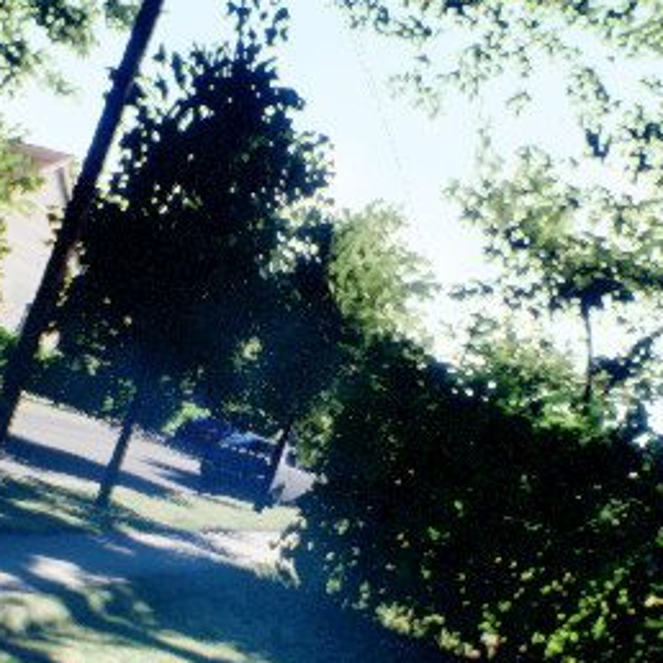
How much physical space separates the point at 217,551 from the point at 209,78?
611cm

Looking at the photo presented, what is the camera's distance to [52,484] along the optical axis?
35.9 ft

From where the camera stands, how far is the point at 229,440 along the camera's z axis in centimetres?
2013

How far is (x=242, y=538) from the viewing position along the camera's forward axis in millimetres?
12632

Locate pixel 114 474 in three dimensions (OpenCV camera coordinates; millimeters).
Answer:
(-2973, 1962, 10705)

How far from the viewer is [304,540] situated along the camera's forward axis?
929cm

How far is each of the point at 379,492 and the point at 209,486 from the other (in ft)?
38.7

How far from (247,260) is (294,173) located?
1716 mm

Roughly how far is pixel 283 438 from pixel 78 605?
11736mm

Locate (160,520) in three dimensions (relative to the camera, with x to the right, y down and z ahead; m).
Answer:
(-2.48, 2.73, 11.30)

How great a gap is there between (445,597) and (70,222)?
5613mm

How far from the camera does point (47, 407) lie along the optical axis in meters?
27.0

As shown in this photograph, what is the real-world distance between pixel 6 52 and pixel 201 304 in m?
17.8

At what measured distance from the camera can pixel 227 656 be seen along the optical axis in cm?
624

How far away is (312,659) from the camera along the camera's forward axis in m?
7.02

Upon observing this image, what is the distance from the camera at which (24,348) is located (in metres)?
8.33

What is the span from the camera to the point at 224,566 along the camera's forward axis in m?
9.59

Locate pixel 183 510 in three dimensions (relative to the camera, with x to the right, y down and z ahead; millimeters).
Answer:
(-2533, 3045, 13348)
